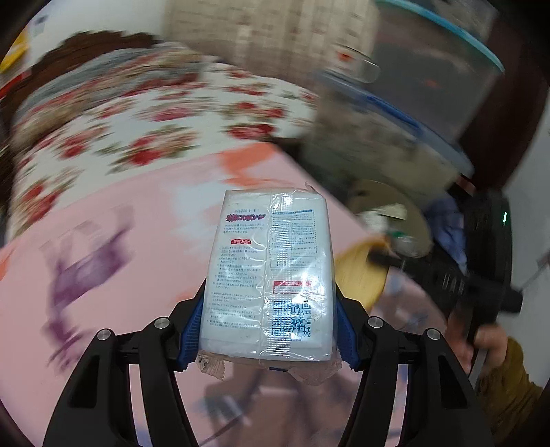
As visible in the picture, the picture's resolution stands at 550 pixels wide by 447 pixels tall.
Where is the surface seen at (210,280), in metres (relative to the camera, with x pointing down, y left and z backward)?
(0.024, 0.028, -0.096)

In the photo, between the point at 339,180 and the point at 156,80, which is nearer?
the point at 339,180

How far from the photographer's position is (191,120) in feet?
2.06

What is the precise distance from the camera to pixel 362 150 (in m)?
0.47

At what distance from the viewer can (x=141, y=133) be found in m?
0.55

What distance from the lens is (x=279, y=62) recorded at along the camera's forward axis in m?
1.01

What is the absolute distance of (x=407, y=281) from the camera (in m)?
0.27

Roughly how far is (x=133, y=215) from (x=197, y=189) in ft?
0.37

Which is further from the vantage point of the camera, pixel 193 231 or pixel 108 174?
pixel 108 174

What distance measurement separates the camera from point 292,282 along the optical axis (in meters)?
0.09

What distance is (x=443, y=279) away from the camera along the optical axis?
4.81 inches

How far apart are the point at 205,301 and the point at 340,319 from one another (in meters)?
0.06

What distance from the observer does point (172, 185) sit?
1.057 ft

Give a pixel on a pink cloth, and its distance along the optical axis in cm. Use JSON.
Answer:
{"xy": [120, 240], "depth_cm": 23.4}

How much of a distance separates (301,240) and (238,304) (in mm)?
43

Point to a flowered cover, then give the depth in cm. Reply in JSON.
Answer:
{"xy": [144, 116], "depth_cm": 63.3}

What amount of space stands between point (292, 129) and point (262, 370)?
72.2 centimetres

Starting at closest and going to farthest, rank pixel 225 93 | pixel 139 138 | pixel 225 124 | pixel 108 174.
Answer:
pixel 108 174 → pixel 139 138 → pixel 225 124 → pixel 225 93

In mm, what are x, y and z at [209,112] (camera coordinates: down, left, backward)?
(-448, 227, -687)

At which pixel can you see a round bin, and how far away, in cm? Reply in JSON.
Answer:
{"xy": [388, 210], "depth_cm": 45.0}

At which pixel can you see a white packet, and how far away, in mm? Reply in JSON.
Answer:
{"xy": [271, 271], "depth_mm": 95}
